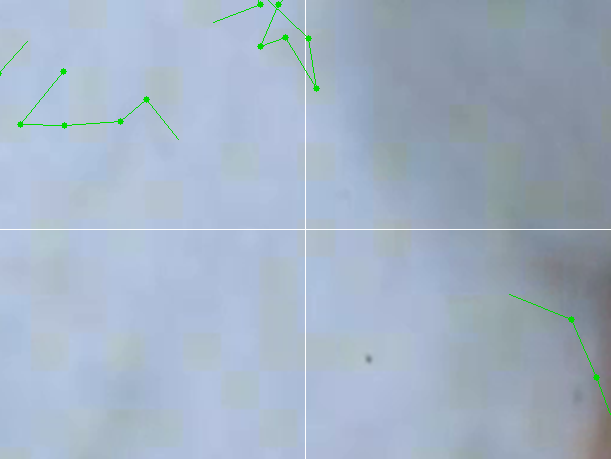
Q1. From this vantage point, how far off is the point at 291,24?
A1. 126 millimetres.

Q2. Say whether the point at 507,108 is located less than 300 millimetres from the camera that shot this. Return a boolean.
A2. True

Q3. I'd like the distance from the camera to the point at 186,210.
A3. 126 millimetres.

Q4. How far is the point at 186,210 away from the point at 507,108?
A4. 39 millimetres.

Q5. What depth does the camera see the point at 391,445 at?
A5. 120 millimetres.

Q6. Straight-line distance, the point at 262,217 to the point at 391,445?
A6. 29 millimetres.

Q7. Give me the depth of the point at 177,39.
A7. 129 millimetres.

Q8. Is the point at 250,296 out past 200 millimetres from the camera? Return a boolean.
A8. False

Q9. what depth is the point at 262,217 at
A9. 125 millimetres.

